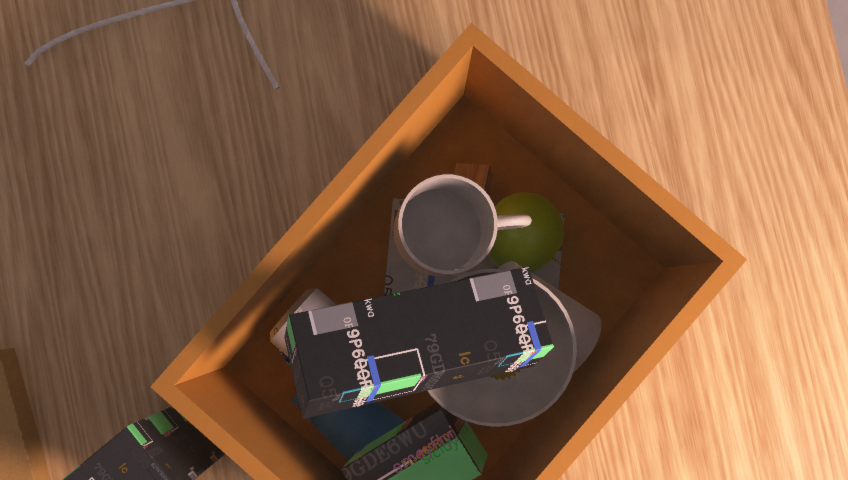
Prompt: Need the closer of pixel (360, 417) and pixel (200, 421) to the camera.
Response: pixel (200, 421)

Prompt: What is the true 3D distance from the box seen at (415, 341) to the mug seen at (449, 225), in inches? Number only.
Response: 7.7

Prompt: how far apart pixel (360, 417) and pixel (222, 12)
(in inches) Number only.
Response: 17.4

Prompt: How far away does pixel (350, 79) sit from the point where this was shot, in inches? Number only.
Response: 43.2

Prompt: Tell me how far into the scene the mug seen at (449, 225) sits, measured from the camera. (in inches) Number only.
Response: 39.5

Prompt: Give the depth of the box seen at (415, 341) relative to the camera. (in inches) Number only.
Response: 32.9

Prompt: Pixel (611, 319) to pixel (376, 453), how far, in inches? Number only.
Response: 11.8

